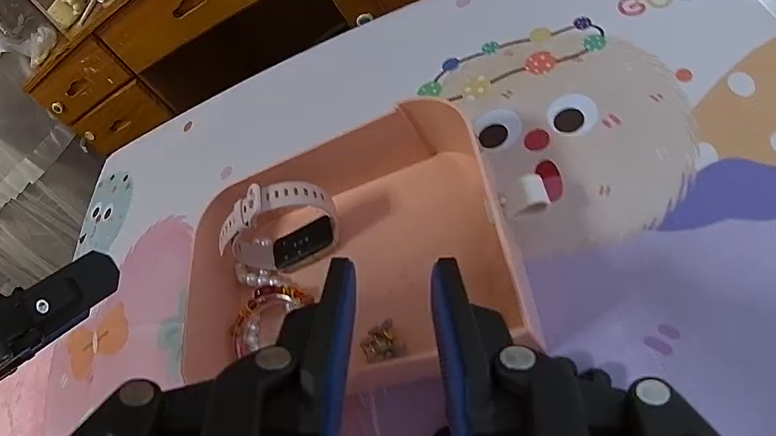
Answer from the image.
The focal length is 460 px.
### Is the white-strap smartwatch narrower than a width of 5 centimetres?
no

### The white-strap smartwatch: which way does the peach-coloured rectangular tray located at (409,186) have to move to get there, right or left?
left

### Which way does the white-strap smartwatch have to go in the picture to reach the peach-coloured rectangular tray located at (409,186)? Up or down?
up

